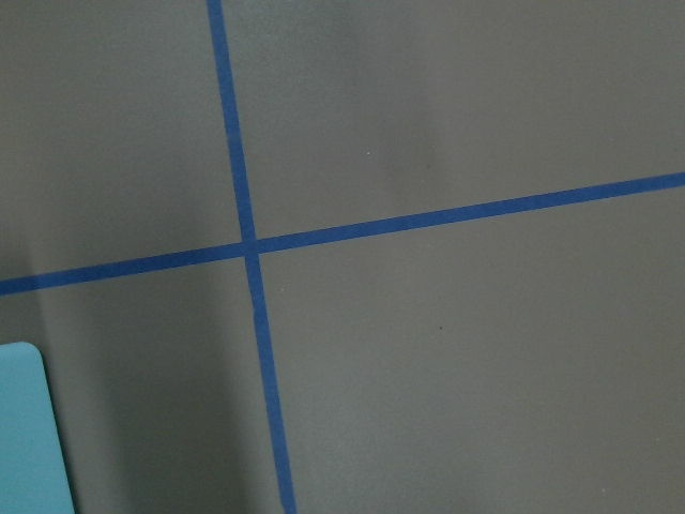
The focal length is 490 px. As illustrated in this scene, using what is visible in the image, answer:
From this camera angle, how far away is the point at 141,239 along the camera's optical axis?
0.344 meters

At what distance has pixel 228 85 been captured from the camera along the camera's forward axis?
0.348 meters

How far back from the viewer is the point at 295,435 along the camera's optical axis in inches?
13.87

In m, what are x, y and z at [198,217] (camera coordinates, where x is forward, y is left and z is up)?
(0.347, 0.101, 0.026)

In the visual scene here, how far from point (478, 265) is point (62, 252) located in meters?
0.294

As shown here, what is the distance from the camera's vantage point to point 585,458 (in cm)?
36.7

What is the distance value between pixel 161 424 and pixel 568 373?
0.297m

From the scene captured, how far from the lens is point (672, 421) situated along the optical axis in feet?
1.219

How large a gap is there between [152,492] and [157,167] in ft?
0.746

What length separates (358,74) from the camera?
0.354m

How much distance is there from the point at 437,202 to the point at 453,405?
148 mm

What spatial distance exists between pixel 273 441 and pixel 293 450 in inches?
0.62

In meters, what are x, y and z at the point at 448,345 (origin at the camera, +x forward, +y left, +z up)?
(0.359, -0.077, -0.066)

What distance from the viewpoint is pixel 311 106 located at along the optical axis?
0.352 meters

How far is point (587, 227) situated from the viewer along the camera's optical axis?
36.6 cm

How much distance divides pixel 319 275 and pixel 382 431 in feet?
0.398

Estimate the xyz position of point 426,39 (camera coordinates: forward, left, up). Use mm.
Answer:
(357, -61, 156)

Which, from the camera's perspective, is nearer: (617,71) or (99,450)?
(99,450)

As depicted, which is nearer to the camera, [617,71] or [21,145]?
[21,145]

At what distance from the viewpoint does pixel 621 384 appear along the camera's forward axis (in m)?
0.368
